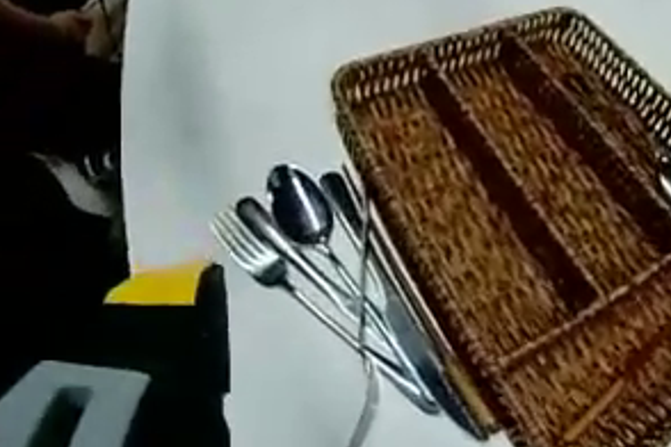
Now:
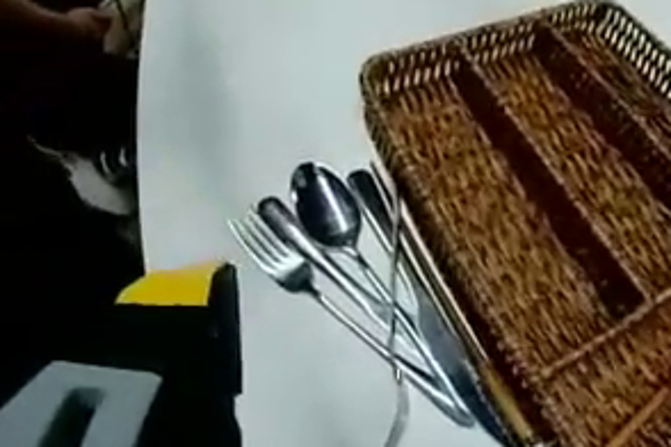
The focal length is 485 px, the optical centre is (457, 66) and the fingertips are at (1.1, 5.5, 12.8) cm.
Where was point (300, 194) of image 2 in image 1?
[275, 195]
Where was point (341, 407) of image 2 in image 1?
[314, 395]
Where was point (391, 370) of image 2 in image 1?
[361, 360]
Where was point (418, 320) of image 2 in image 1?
[387, 314]
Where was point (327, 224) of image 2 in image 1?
[301, 224]
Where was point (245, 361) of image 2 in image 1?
[232, 360]
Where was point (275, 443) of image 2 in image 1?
[253, 431]
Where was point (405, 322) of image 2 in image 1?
[374, 316]
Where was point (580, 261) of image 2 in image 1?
[539, 259]
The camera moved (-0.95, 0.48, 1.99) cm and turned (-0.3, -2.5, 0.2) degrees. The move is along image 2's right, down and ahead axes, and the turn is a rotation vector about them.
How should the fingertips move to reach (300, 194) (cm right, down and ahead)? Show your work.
Same point in image 1: (275, 195)
Lens distortion: too large to triangulate
Depth by eye ≈ 31.0 cm
Right of the camera ≈ -10.7 cm
Down from the camera ≈ 8.8 cm
Offset = (right, down, depth) - fingertips = (-10.7, 8.8, 31.0) - (1.1, 5.5, 12.8) = (-11.8, 3.3, 18.2) cm
Between the fingers? no
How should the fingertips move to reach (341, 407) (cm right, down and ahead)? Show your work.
Same point in image 1: (314, 395)
Lens distortion: significant, but it mostly cancels in the depth
With the camera's turn undone = (314, 395) rotated by (0.3, 2.5, -0.2) degrees = (338, 388)
Shift in y = 388 - 407 = -19 px
Pixels from centre = 388 - 66 = 322 px
Depth = (focal length * move down - pixels from centre * move ahead) / shift = (485 * 0.48 - 322 * 1.99) / (-19) = (232.8 - 640.78) / (-19) = -407.98 / (-19) = 21.5 cm
Right of the camera ≈ -6.5 cm
Down from the camera ≈ 19.1 cm
Offset = (right, down, depth) - fingertips = (-6.5, 19.1, 21.5) - (1.1, 5.5, 12.8) = (-7.6, 13.6, 8.7) cm
Between the fingers? no
